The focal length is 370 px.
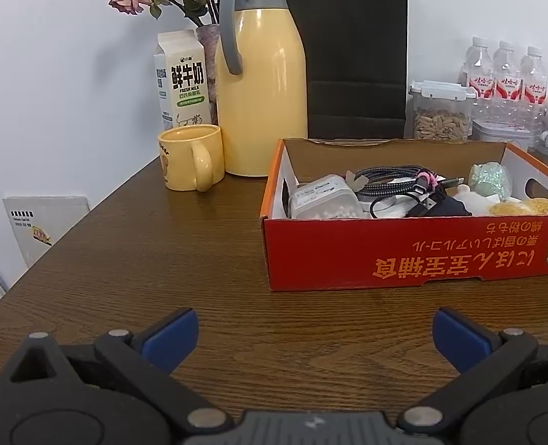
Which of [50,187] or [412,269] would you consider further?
[50,187]

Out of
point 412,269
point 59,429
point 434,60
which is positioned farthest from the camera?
point 434,60

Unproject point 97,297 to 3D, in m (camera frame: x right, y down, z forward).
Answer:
(-0.169, 0.070, 0.319)

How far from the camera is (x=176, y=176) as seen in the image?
1.690 ft

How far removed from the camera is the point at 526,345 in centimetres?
7.6

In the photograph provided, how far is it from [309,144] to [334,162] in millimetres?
42

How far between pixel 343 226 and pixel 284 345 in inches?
3.85

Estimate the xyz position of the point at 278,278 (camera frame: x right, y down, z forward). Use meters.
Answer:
(0.003, 0.046, 0.302)

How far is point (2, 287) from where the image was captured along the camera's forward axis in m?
1.255

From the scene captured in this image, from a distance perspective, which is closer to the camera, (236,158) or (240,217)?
(240,217)

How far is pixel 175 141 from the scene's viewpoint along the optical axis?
490 millimetres

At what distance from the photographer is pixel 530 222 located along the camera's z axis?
25.6 cm

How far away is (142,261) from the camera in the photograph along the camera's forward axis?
371 mm

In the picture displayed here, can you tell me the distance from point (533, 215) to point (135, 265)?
381 millimetres

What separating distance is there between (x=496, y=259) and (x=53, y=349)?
1.044 ft

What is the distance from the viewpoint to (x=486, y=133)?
564mm

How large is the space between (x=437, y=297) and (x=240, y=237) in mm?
212

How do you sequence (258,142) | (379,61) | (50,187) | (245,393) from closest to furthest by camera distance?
(245,393) < (258,142) < (379,61) < (50,187)

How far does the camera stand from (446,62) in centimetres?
63.6

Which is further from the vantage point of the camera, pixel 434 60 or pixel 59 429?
pixel 434 60

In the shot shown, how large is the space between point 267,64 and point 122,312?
36.6 centimetres

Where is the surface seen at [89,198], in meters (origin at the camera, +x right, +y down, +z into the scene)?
(-0.528, -0.066, 0.960)

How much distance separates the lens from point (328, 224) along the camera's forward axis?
10.65 inches
